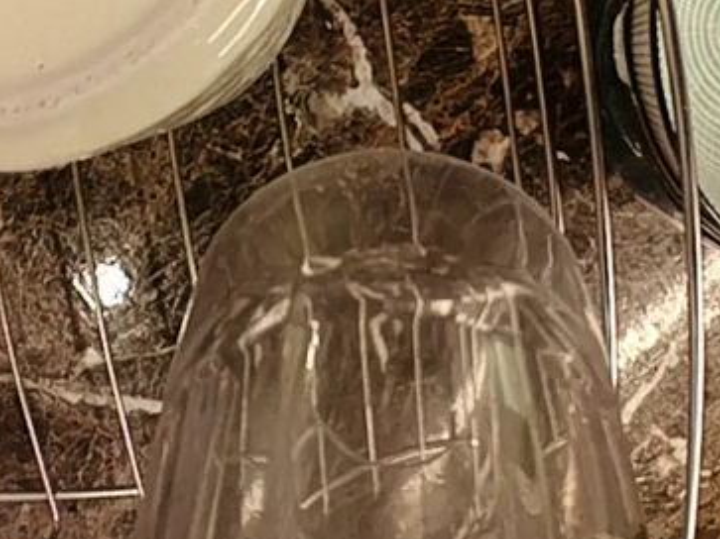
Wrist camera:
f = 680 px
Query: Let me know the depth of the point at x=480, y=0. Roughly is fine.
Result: 19 cm.
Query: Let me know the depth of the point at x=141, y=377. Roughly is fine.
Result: 21 cm.
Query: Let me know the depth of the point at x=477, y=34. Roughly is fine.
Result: 20 cm.
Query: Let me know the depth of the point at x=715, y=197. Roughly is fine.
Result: 14 cm.
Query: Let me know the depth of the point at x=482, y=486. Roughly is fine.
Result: 7 cm.
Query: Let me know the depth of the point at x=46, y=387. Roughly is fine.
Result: 21 cm.
